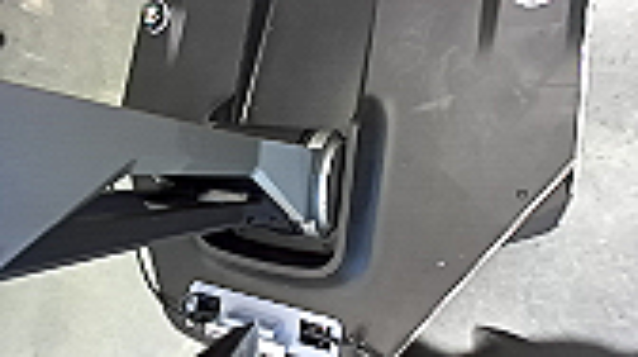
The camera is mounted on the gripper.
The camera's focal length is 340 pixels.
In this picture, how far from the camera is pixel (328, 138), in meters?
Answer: Close to 0.344 meters.
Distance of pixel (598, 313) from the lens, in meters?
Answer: Roughly 0.574 meters.
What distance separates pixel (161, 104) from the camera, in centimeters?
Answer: About 54.2 centimeters from the camera.
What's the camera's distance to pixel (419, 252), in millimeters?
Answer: Roughly 365 millimeters from the viewpoint.
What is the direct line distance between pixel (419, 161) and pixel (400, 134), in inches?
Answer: Approximately 1.5 inches.
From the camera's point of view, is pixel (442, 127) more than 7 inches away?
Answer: yep
